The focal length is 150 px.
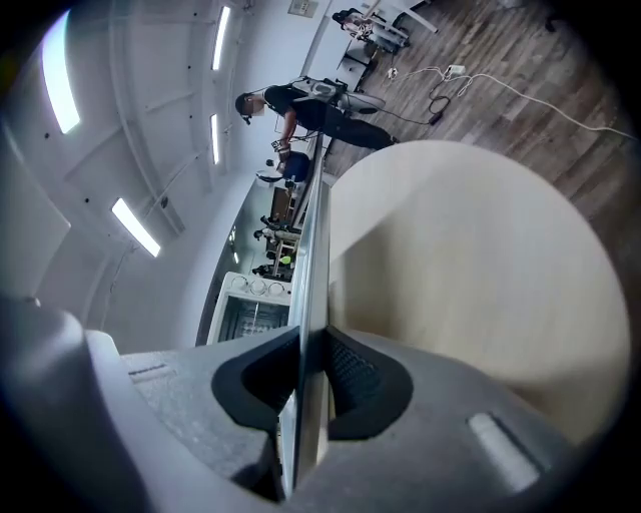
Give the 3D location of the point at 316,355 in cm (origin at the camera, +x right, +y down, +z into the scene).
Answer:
(-0.1, 7.0, 9.4)

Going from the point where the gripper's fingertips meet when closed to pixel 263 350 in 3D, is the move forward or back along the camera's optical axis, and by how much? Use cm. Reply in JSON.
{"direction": "back", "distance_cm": 4.0}

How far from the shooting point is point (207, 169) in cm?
355.1

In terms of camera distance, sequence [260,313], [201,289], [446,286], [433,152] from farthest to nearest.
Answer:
[201,289]
[260,313]
[433,152]
[446,286]

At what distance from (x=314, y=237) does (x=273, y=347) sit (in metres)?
0.081

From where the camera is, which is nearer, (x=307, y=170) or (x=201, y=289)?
(x=307, y=170)

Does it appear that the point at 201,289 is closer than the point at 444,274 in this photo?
No

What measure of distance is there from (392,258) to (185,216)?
4.852 m

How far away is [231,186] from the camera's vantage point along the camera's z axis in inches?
174.07

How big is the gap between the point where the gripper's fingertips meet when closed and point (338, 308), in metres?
0.142

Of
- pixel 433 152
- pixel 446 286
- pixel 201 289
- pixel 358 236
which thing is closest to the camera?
pixel 446 286

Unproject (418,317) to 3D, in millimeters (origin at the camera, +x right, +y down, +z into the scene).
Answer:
(81, 51, 104)

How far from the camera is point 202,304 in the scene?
2.687 metres

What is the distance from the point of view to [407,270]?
128 mm

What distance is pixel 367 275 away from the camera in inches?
7.36

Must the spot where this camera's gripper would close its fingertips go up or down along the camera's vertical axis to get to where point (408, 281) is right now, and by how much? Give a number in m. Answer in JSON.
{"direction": "up", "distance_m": 0.029}

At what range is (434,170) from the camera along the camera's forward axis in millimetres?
109

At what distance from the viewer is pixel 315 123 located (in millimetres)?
1046

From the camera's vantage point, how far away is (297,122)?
106.8 cm

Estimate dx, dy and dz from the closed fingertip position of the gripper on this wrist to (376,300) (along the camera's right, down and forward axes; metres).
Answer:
(0.072, -0.002, 0.052)

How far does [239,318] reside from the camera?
1.986 feet

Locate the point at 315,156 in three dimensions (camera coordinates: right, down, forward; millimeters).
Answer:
(-16, -820, 1146)

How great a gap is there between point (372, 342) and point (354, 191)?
0.887 feet

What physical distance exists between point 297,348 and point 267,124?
5.165m

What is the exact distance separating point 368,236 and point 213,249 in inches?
161.05

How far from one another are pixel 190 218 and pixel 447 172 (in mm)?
4924

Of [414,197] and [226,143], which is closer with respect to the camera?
[414,197]
